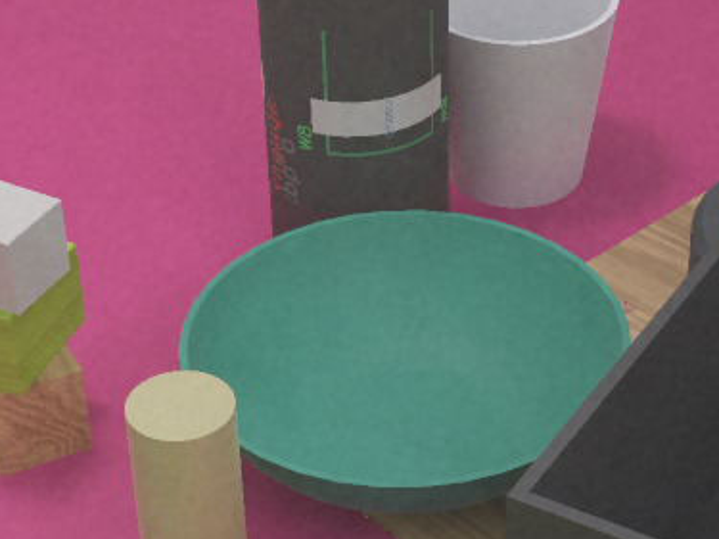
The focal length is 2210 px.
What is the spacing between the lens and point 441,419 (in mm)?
848

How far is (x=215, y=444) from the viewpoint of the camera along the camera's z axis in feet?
2.350

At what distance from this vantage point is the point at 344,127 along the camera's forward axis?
87.3 cm

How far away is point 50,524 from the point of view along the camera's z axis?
812 millimetres

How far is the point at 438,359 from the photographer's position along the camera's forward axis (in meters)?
0.876

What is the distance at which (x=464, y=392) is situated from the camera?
2.823 feet

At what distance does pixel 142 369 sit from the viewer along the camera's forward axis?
2.905 feet
